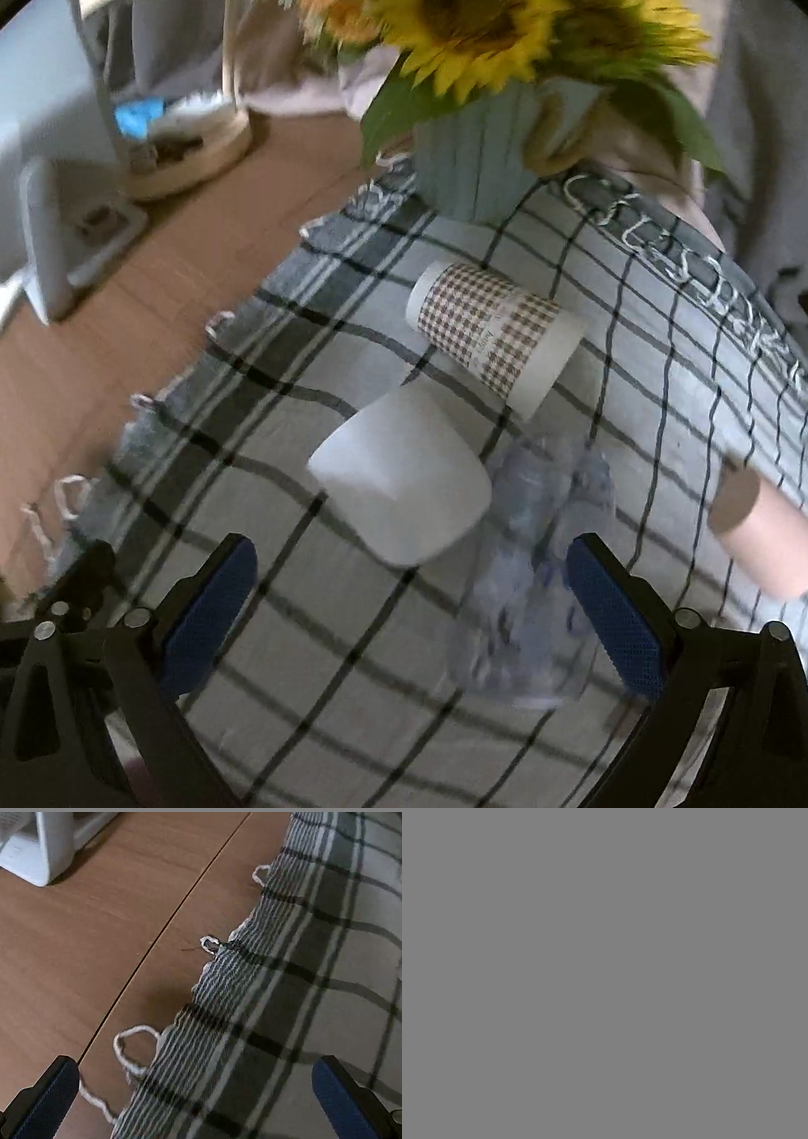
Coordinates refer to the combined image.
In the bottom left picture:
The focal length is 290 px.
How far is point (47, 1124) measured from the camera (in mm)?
74

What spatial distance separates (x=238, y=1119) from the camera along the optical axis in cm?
14.9

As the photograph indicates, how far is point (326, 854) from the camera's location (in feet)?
0.699

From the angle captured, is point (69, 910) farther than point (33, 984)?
Yes

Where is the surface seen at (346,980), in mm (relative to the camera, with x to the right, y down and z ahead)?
(98, 3, 174)

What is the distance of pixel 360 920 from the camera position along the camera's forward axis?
18.9 centimetres

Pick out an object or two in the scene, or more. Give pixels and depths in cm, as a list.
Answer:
- checked cloth (291, 1015): 16.8 cm

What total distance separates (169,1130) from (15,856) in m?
0.282

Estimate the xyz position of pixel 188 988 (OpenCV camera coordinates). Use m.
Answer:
(-0.008, 0.008, 0.183)

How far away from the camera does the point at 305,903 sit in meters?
0.194

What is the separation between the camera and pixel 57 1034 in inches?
6.93

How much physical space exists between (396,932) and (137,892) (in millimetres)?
209

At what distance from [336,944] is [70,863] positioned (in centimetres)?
22.3

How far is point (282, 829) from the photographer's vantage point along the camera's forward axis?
233mm

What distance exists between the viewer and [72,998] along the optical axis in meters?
0.185

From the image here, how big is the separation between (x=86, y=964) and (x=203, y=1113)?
0.129 meters

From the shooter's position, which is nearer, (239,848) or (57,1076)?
(57,1076)

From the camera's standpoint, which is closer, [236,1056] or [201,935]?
[236,1056]
